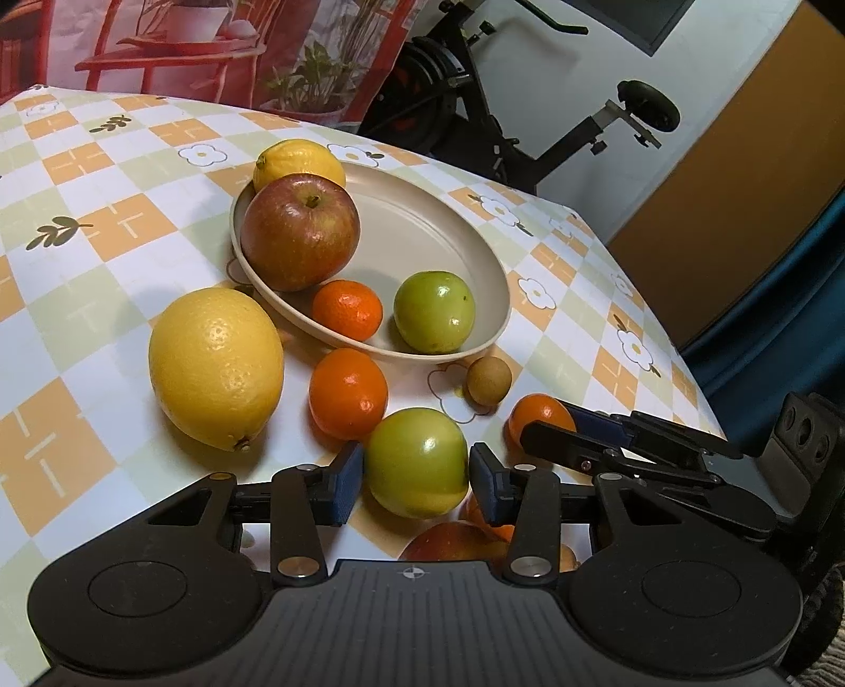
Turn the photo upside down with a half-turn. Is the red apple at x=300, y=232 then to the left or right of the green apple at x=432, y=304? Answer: right
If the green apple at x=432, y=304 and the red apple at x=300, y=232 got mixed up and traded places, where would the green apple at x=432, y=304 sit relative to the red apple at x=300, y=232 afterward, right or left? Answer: left
